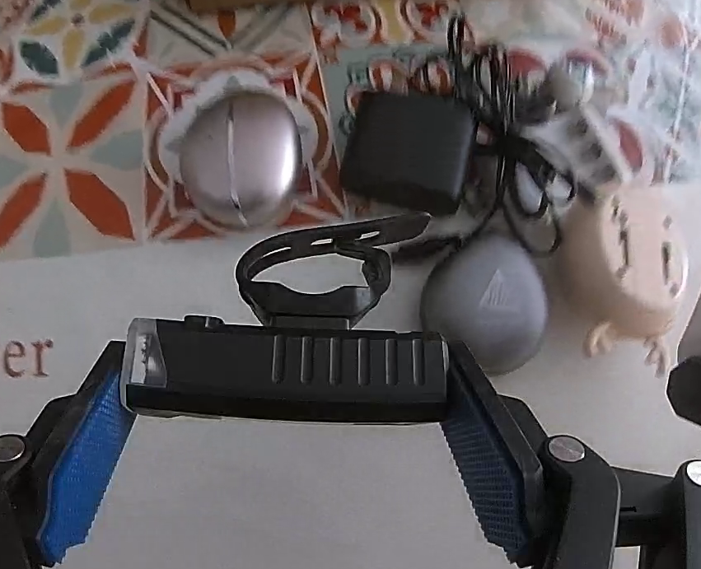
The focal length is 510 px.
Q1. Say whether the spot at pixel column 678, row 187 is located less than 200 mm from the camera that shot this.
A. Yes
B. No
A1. B. No

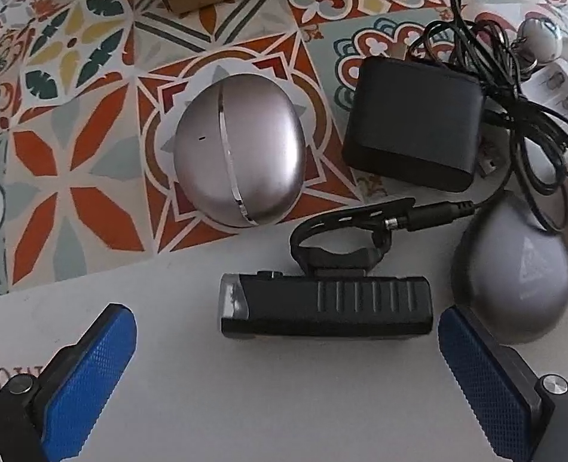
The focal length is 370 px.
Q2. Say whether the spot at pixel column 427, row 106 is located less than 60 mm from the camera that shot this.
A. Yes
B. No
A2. B. No

